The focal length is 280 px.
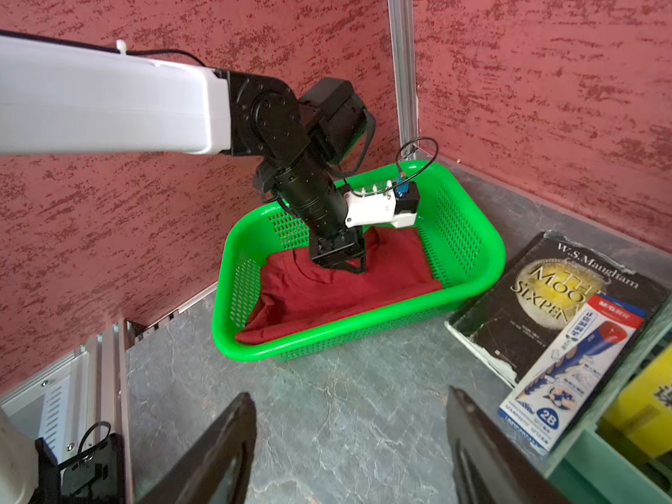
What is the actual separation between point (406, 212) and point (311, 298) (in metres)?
0.20

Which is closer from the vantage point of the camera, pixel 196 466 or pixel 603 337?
pixel 196 466

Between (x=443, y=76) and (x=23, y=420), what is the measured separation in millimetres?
918

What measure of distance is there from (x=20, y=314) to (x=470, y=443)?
67.3 cm

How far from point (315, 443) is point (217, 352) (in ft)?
0.69

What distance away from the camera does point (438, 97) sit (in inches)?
23.21

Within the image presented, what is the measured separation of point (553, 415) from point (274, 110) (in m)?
0.37

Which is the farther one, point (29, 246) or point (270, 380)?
point (29, 246)

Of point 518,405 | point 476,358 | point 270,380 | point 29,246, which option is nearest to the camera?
point 518,405

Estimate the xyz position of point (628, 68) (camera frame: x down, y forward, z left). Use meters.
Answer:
(-0.208, 0.327, -0.357)

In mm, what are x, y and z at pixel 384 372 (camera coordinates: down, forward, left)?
(147, 372, -64)

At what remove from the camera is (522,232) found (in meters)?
0.45

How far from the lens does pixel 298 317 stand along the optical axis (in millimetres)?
435

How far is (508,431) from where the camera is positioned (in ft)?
0.98

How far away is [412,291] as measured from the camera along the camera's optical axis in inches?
14.74

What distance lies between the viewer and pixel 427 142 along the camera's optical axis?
69.3 centimetres

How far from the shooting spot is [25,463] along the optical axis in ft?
0.85

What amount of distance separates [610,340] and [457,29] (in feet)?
1.61

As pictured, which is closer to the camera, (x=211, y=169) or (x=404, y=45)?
(x=211, y=169)

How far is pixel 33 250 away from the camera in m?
0.44

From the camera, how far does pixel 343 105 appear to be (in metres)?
0.31

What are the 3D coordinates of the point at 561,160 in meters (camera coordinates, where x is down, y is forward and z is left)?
(-0.141, 0.448, -0.370)

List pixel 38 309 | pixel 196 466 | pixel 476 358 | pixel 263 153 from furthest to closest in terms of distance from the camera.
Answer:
pixel 38 309 → pixel 476 358 → pixel 263 153 → pixel 196 466
